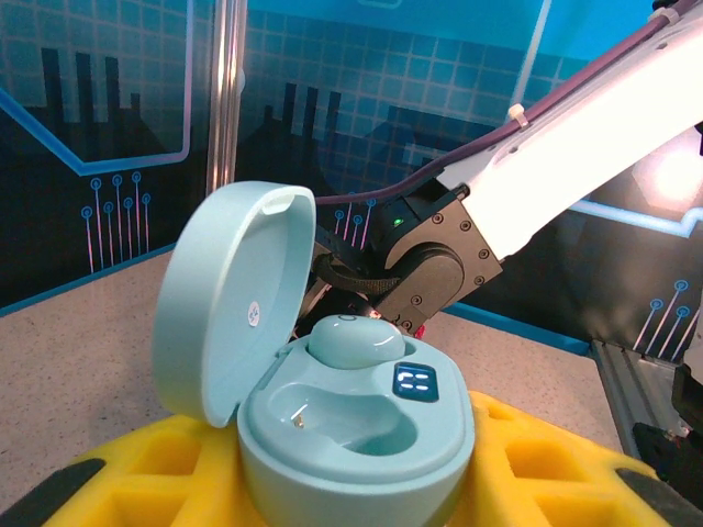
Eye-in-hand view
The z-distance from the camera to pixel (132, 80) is 0.62 meters.
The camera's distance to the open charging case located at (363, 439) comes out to 0.07 meters.
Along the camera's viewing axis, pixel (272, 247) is 0.09 meters out.
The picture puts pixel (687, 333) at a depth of 0.65 meters.
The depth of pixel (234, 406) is 0.07 meters.
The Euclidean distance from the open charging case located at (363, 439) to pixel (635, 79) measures 0.25 meters.
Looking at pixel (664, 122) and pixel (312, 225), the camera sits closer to pixel (312, 225).
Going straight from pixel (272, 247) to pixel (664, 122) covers 0.25 meters.
